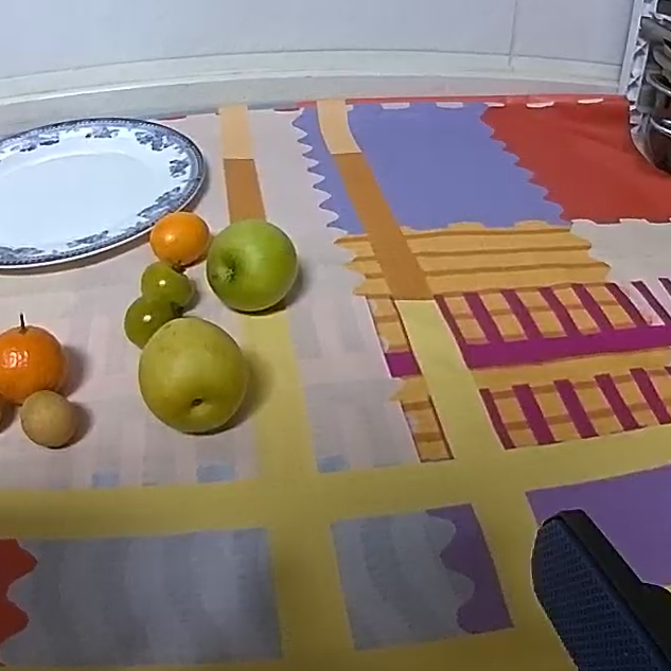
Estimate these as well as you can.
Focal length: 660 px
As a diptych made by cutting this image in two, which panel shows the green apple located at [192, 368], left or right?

left

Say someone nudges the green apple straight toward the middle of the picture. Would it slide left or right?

right

